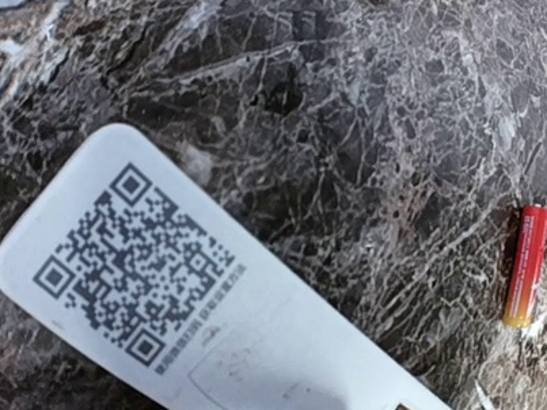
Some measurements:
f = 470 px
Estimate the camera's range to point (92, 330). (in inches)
2.8 inches
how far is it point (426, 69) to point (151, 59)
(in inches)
3.1 inches
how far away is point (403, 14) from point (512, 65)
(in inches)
2.1 inches
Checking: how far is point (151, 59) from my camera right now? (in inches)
3.7 inches
